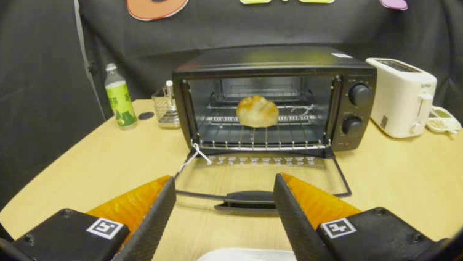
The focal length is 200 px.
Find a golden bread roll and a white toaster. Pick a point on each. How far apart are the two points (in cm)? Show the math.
Golden bread roll: at (257, 110), depth: about 33.6 cm
White toaster: at (393, 96), depth: about 31.7 cm
Offset in the image plane: about 30.8 cm
Depth offset = 33.6 - 31.7 = 1.9 cm
Straight-line distance = sqrt(offset in the image plane^2 + depth offset^2) = sqrt(30.8^2 + 1.9^2) = 30.9 cm
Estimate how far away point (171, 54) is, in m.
0.703
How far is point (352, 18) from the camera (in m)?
0.559
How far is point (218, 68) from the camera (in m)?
0.299
